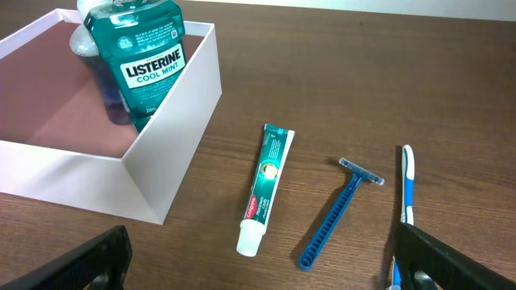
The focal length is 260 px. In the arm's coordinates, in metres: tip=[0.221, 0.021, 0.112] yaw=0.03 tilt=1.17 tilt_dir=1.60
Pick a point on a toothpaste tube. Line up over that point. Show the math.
Toothpaste tube: pixel (278, 137)
Spot straight below the gripper: below the image
Gap right in the image ≈ 0.025 m
Gap up in the image ≈ 0.157 m
Image right, in the arm's axes = (cos(yaw), sin(yaw)) = (cos(0.03), sin(0.03)) = (1.000, 0.030)
Image up, in the arm's axes = (-sin(yaw), cos(yaw)) = (-0.030, 1.000)
Move = gap right * image right + gap up * image up = 0.025 * (1.000, 0.030) + 0.157 * (-0.030, 1.000) = (0.020, 0.158) m
Target = tip + move = (0.221, 0.021) + (0.020, 0.158) = (0.241, 0.179) m
Length of the move = sqrt(0.020^2 + 0.158^2) = 0.159 m
Already lined up (within 0.02 m)? 0.159 >= 0.02, so no
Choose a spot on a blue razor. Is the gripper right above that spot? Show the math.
Blue razor: pixel (363, 174)
Spot straight below the gripper: below the image
Gap right in the image ≈ 0.104 m
Gap up in the image ≈ 0.111 m
Image right, in the arm's axes = (cos(yaw), sin(yaw)) = (cos(0.03), sin(0.03)) = (1.000, 0.030)
Image up, in the arm's axes = (-sin(yaw), cos(yaw)) = (-0.030, 1.000)
Move = gap right * image right + gap up * image up = 0.104 * (1.000, 0.030) + 0.111 * (-0.030, 1.000) = (0.101, 0.114) m
Target = tip + move = (0.221, 0.021) + (0.101, 0.114) = (0.322, 0.135) m
Length of the move = sqrt(0.101^2 + 0.114^2) = 0.152 m
Lined up (within 0.02 m)? 0.152 >= 0.02, so no
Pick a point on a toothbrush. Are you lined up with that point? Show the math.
Toothbrush: pixel (407, 158)
Spot straight below the gripper: below the image
Gap right in the image ≈ 0.155 m
Gap up in the image ≈ 0.131 m
Image right, in the arm's axes = (cos(yaw), sin(yaw)) = (cos(0.03), sin(0.03)) = (1.000, 0.030)
Image up, in the arm's axes = (-sin(yaw), cos(yaw)) = (-0.030, 1.000)
Move = gap right * image right + gap up * image up = 0.155 * (1.000, 0.030) + 0.131 * (-0.030, 1.000) = (0.151, 0.136) m
Target = tip + move = (0.221, 0.021) + (0.151, 0.136) = (0.372, 0.157) m
Length of the move = sqrt(0.151^2 + 0.136^2) = 0.203 m
Lined up (within 0.02 m)? 0.203 >= 0.02, so no
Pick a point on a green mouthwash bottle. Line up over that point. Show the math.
Green mouthwash bottle: pixel (137, 26)
Spot straight below the gripper: below the image
Gap right in the image ≈ -0.095 m
Gap up in the image ≈ 0.167 m
Image right, in the arm's axes = (cos(yaw), sin(yaw)) = (cos(0.03), sin(0.03)) = (1.000, 0.030)
Image up, in the arm's axes = (-sin(yaw), cos(yaw)) = (-0.030, 1.000)
Move = gap right * image right + gap up * image up = -0.095 * (1.000, 0.030) + 0.167 * (-0.030, 1.000) = (-0.100, 0.164) m
Target = tip + move = (0.221, 0.021) + (-0.100, 0.164) = (0.121, 0.185) m
Length of the move = sqrt((-0.100)^2 + 0.164^2) = 0.192 m
Already lined up (within 0.02 m)? 0.192 >= 0.02, so no
